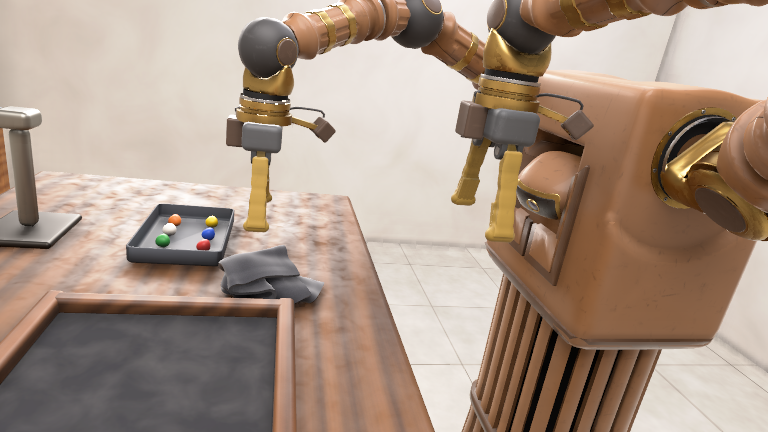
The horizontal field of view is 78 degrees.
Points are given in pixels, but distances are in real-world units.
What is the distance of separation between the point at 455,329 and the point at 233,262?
5.445 feet

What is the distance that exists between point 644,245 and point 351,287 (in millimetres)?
422

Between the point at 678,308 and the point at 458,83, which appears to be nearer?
the point at 678,308

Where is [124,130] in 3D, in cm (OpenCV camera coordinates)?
(-136.0, -44.8, 248.6)

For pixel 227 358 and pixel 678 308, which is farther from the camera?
pixel 678 308

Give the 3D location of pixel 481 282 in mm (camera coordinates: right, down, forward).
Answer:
(548, 374, 2665)

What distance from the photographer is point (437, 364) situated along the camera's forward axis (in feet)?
6.236

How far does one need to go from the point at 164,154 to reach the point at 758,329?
3.116 metres

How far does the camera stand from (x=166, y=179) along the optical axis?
102.95 inches

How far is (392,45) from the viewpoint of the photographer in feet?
8.472

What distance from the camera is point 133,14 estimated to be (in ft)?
7.570

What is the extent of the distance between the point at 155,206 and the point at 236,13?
72.45 inches

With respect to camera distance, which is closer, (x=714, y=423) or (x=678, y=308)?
(x=678, y=308)

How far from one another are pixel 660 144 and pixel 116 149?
2.632m

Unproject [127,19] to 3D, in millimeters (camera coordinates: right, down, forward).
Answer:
(-1250, -957, 2310)

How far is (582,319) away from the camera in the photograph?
0.628m

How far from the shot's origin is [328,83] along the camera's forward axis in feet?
8.502

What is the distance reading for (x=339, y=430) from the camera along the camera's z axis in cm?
47.8

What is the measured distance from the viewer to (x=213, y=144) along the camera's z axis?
259.5 centimetres

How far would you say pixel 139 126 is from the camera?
249.3 cm

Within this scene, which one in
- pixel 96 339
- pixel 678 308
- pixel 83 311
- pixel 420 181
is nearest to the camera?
pixel 96 339

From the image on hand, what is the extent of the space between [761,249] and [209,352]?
2.657 metres

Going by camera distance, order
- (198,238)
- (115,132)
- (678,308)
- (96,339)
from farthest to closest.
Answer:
(115,132) → (198,238) → (678,308) → (96,339)
